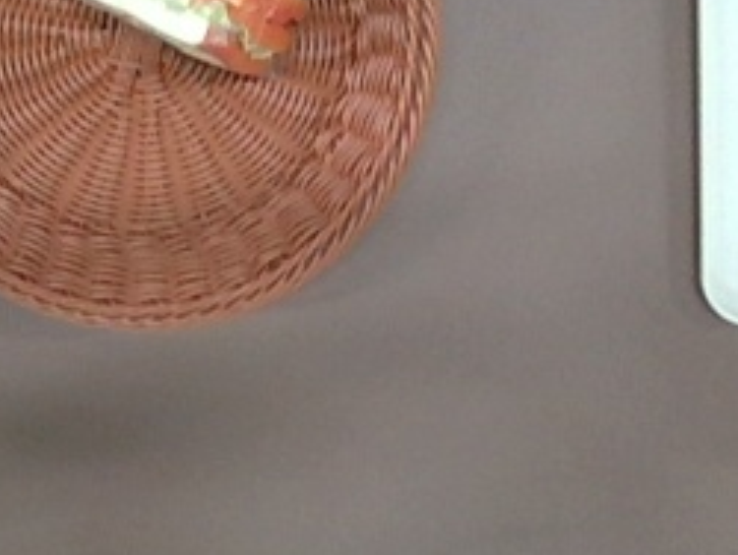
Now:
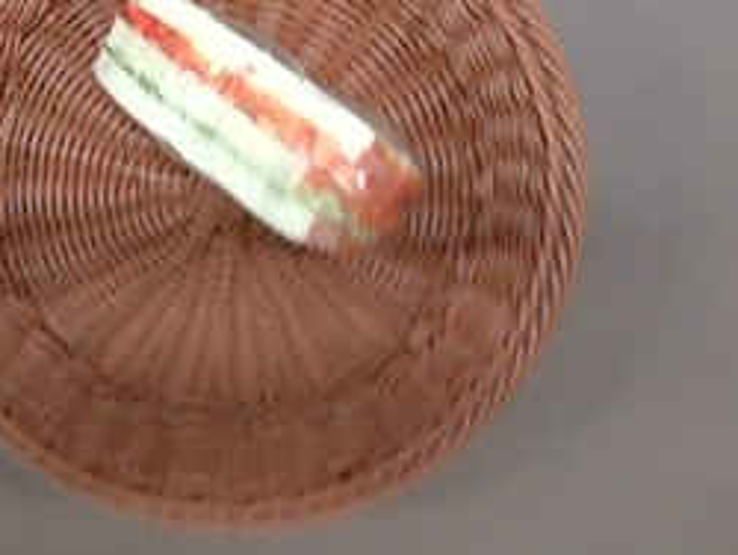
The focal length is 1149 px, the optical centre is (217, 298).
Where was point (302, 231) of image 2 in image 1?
[199, 38]
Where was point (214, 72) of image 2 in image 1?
out of view
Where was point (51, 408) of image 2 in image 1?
[19, 246]
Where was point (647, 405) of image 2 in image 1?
[525, 180]
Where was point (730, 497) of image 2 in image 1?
[606, 250]
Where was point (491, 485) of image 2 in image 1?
[404, 268]
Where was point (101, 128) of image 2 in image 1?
out of view
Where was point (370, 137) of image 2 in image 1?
out of view
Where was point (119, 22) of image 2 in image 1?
out of view
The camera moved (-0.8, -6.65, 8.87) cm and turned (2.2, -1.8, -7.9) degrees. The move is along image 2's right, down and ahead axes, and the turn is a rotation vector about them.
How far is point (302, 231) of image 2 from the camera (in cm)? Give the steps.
Match in image 1: (199, 38)
Lens distortion: small
Corrected for the turn = (199, 38) rotated by (-2.2, 1.8, 7.9) degrees = (268, 86)
Parallax in y = 86 - 231 = -145 px
Pixels from centre = 86 - 298 = -212 px
Depth = (focal length · move down - pixels from centre · move ahead) / parallax = (1149 · (-6.65) - (-212) · 8.87) / (-145) = (-7640.85 - (-1880.44)) / (-145) = -5760.41 / (-145) = 39.7 cm
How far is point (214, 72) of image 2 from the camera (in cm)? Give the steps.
Match in image 1: out of view, so can't triangulate
Estimated depth ≈ 43.0 cm
